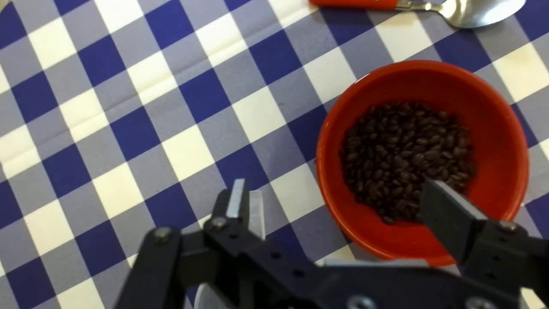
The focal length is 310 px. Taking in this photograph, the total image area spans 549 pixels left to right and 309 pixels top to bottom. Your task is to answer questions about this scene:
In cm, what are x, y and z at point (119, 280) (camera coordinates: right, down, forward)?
(-15.5, 12.5, 31.4)

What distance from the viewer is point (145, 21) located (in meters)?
0.327

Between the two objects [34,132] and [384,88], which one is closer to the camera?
[384,88]

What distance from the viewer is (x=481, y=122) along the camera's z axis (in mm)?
266

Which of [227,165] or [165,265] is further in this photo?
[227,165]

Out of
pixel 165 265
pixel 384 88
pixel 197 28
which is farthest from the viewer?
pixel 197 28

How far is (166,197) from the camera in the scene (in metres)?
0.315

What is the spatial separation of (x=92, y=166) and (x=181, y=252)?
26.8 cm

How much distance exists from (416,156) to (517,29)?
0.546 feet

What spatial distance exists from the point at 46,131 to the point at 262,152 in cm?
22.6

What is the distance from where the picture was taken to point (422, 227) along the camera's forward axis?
0.281 m

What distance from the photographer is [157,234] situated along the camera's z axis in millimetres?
106

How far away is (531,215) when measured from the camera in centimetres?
28.9

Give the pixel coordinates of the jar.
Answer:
(257, 214)

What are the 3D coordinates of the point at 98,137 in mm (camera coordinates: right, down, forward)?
(-181, -18, 323)

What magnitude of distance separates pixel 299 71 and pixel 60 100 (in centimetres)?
24.9

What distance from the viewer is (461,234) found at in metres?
0.128

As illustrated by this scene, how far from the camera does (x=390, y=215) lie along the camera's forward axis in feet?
0.942
